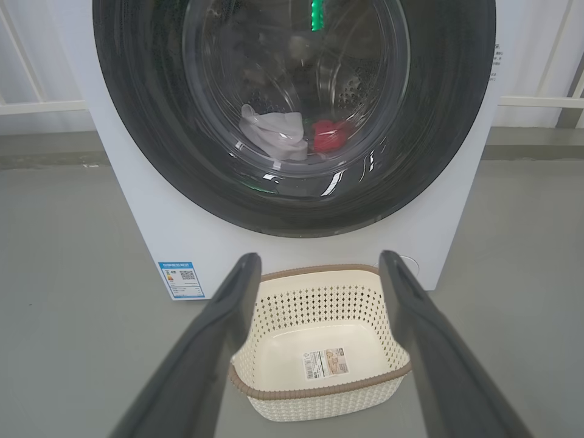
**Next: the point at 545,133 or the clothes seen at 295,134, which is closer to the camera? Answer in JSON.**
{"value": "clothes seen at 295,134"}

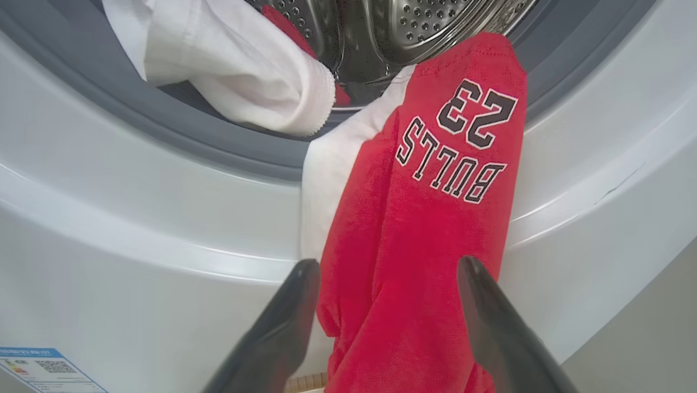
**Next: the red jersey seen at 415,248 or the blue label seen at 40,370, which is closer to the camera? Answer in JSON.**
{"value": "red jersey"}

